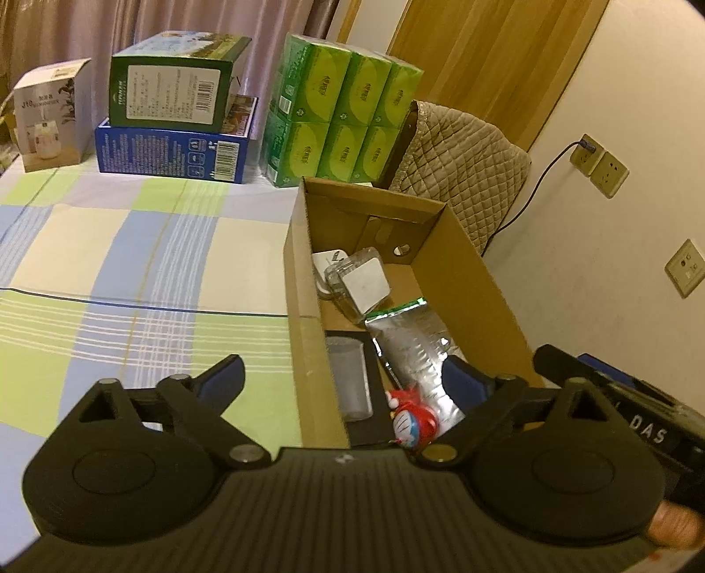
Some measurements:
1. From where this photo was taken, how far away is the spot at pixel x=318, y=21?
~106.4 centimetres
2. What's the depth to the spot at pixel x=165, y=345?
~32.1 centimetres
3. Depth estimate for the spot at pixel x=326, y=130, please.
~53.1 centimetres
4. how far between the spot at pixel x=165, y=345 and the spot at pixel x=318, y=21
~137.1 centimetres
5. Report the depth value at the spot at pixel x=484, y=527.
~3.9 centimetres
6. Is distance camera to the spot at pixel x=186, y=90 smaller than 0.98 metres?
Yes
